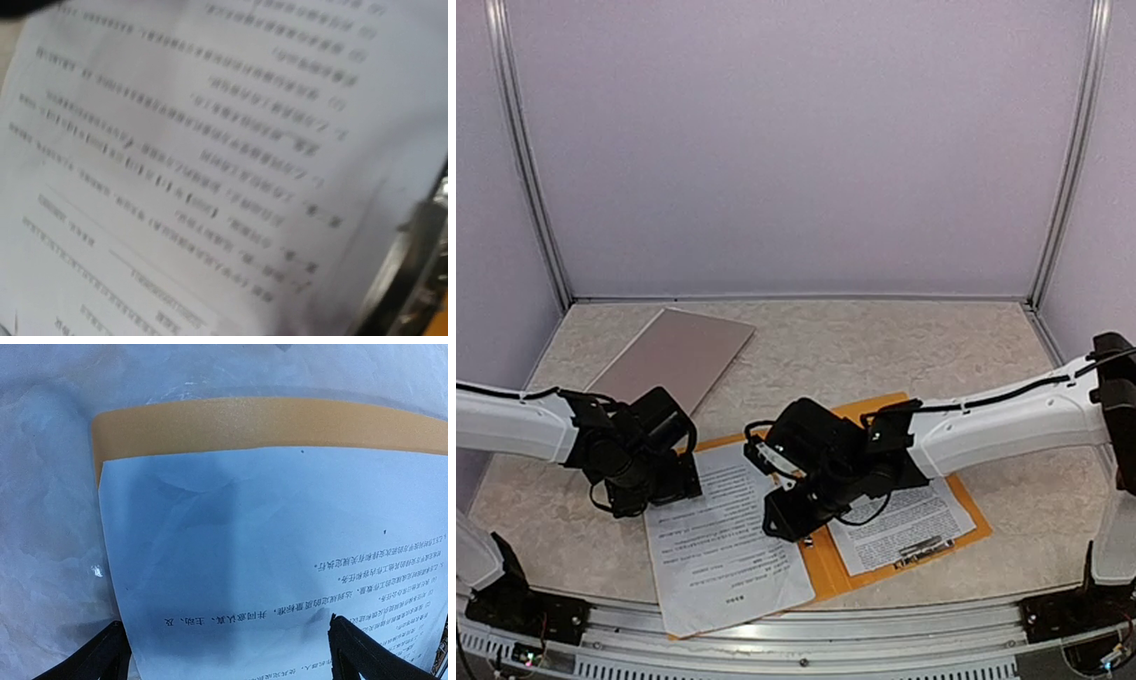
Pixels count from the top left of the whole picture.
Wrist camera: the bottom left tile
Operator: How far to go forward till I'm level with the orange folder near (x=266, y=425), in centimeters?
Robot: 3.5 centimeters
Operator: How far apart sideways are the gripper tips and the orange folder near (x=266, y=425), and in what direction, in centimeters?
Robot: 1.5 centimeters to the right
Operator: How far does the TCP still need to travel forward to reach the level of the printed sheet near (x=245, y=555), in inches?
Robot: 0.6 inches
